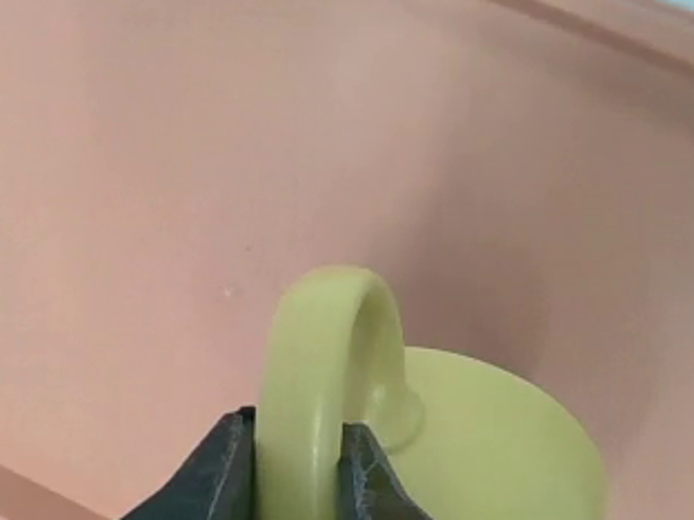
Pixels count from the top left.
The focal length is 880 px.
The 3D distance between point (296, 510) and point (345, 318) comes to 3 centimetres.
The distance from the camera to point (161, 441) is 29 centimetres.
Comparing how far point (210, 383) and point (296, 510) are from the camera, the farther is point (210, 383).
distance from point (78, 123) to point (161, 441) is roughly 11 centimetres
In the real scene, point (210, 383) and point (588, 110) are separated by 14 centimetres, point to point.
